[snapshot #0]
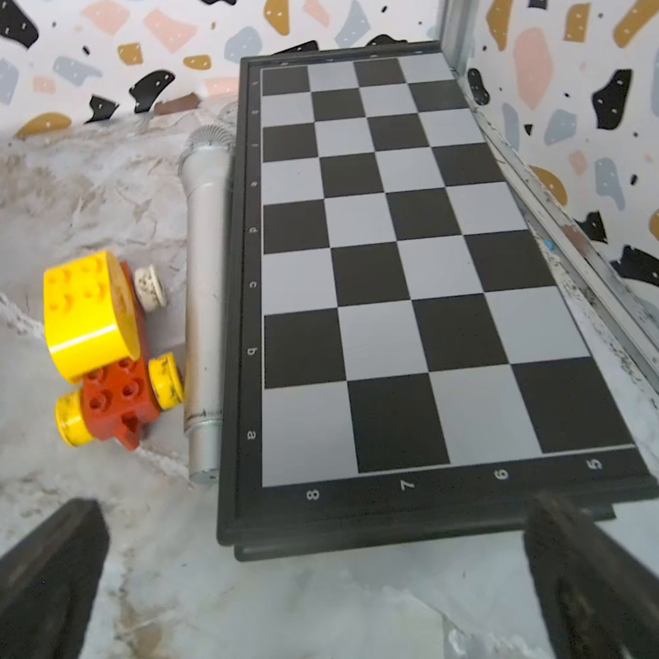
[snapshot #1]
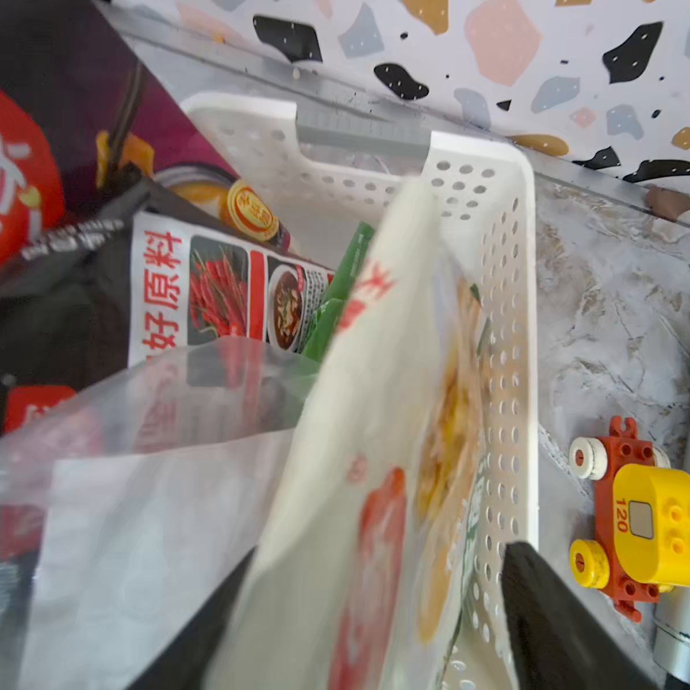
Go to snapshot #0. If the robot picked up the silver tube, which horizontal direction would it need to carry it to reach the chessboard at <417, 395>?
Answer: right
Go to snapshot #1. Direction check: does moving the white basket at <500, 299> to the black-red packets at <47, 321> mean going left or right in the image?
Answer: left
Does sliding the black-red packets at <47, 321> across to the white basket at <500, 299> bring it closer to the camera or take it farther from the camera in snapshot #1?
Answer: farther
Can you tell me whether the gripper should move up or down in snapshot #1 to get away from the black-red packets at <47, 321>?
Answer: down
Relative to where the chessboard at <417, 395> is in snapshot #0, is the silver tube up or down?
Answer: up
